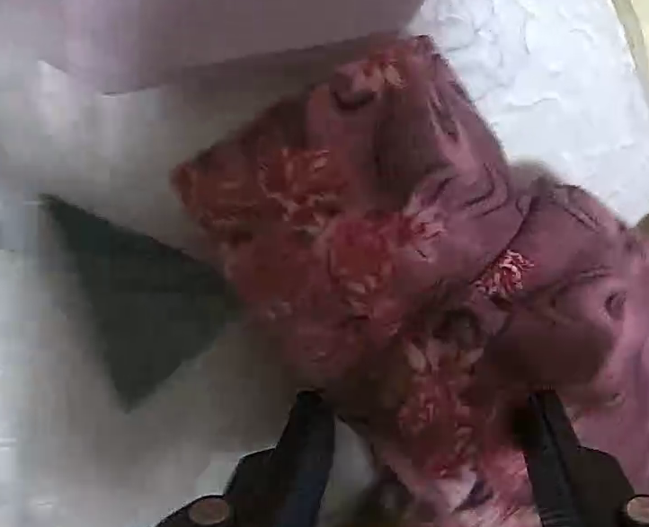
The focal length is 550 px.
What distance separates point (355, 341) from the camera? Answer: ~4.1 in
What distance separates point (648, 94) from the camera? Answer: ~6.9 in
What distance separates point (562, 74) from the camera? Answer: ~6.3 in
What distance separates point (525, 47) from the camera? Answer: ~6.2 in
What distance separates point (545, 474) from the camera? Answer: ~3.4 in
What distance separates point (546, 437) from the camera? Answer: ~3.5 in
